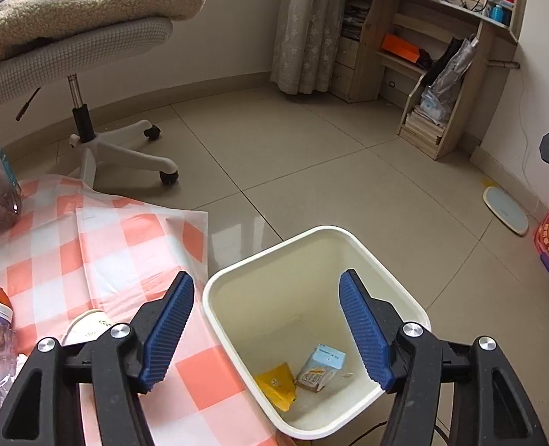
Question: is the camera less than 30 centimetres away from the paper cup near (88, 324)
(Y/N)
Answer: Y.

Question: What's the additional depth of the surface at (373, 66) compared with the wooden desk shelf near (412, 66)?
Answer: 19.5 centimetres.

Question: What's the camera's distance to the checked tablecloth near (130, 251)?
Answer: 32.6 centimetres.

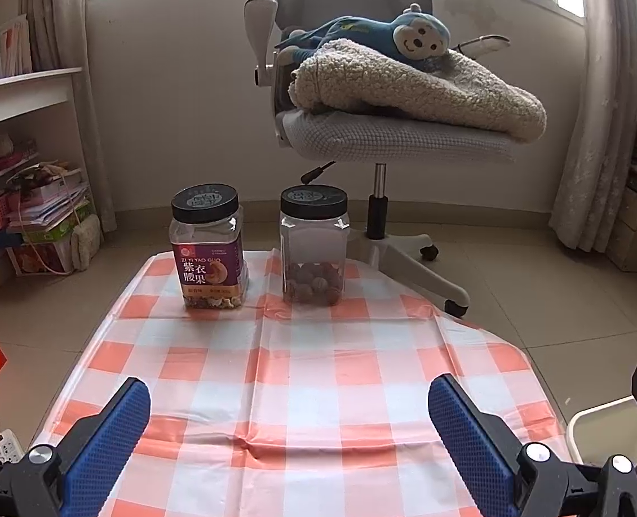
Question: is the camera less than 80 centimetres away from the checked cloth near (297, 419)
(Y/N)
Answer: Y.

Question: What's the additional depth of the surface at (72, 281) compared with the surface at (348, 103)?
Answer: 47.0 centimetres.

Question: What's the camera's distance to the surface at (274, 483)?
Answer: 27.4 centimetres.

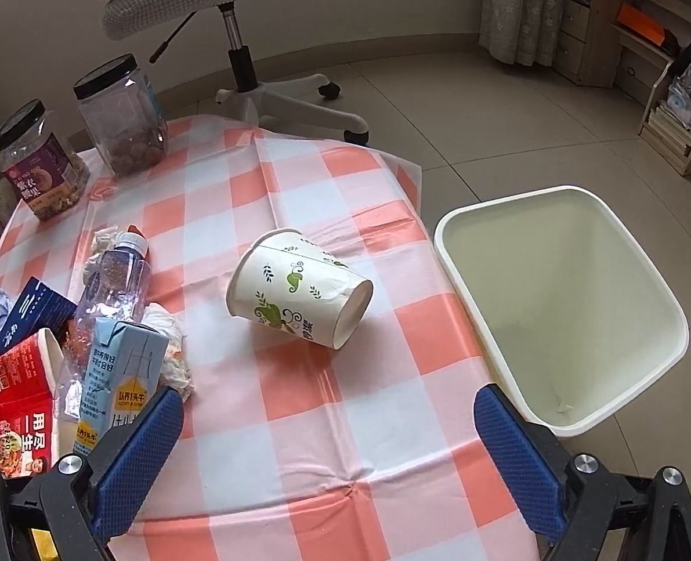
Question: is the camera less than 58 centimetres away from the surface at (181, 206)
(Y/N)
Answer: Y.

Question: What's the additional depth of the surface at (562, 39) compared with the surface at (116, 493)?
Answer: 95.8 centimetres.

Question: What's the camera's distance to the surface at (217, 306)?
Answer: 28.3 centimetres.

